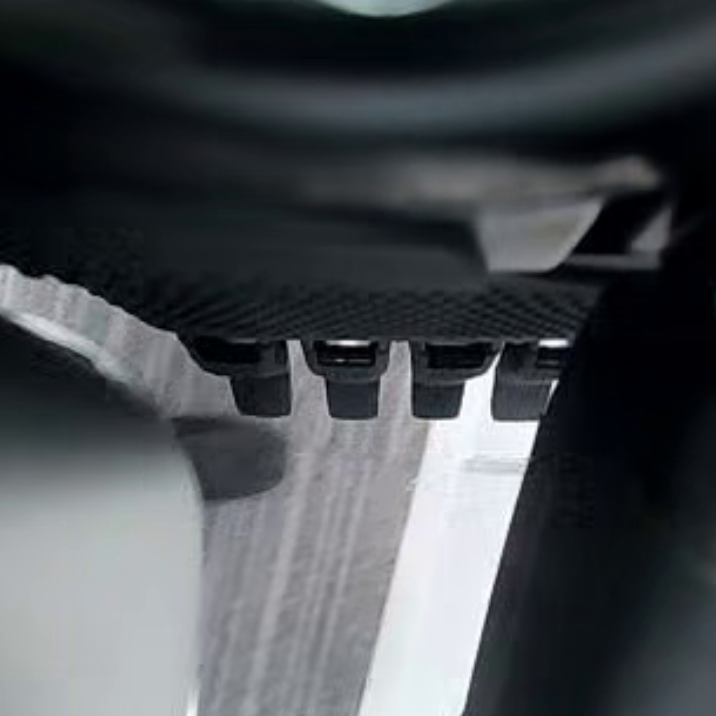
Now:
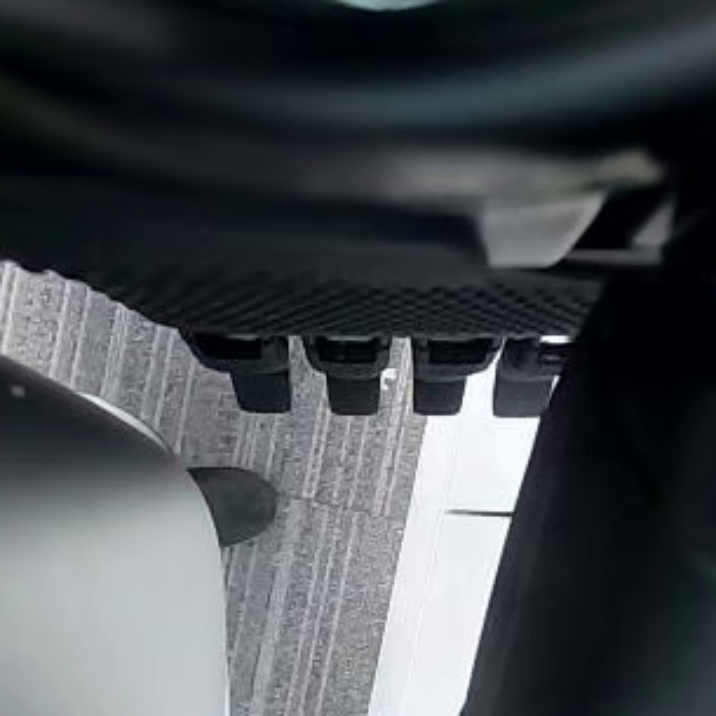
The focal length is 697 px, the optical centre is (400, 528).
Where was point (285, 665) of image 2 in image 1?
[289, 618]
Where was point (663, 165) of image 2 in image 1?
on the gripper
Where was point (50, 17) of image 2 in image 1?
on the gripper
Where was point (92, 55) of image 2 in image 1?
on the gripper
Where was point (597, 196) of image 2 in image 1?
on the gripper
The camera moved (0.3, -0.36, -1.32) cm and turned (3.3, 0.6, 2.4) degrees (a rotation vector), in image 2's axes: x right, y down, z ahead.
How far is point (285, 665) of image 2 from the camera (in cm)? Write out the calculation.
In image 1: (289, 618)
Lens distortion: small
Corrected for the turn = (289, 618) rotated by (-3.3, -0.6, -2.4) degrees = (285, 664)
Parallax in y = 664 - 665 = -1 px, too small to triangulate
Estimated depth ≈ 64.3 cm
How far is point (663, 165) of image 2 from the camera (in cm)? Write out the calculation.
In image 1: it moves with the camera, so can't triangulate
Estimated depth ≈ 4.7 cm
